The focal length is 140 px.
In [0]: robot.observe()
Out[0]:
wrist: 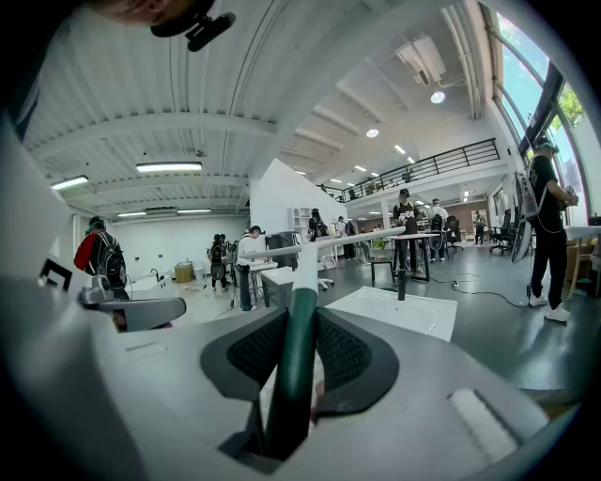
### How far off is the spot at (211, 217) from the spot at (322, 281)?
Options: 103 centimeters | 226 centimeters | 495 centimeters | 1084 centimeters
495 centimeters

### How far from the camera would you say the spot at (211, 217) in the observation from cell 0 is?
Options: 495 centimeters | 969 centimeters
495 centimeters

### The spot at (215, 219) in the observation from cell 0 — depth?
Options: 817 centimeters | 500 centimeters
500 centimeters

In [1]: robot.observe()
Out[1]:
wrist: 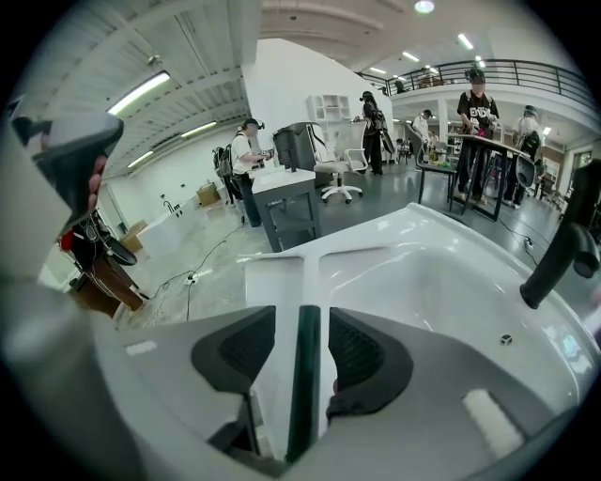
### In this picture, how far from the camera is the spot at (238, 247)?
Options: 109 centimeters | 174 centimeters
174 centimeters

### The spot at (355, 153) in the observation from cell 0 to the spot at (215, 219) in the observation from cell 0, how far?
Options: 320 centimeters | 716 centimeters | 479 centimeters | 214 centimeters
716 centimeters

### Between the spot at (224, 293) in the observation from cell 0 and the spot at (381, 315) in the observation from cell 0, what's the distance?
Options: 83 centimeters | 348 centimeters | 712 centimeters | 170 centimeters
348 centimeters

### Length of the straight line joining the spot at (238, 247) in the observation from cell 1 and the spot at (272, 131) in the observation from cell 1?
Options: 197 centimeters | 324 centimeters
197 centimeters

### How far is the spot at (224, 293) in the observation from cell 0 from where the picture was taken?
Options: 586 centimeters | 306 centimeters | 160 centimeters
306 centimeters

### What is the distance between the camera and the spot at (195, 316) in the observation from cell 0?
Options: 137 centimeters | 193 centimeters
193 centimeters

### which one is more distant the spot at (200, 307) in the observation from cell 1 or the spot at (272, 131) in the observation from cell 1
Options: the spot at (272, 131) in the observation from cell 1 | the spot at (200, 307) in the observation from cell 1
the spot at (272, 131) in the observation from cell 1

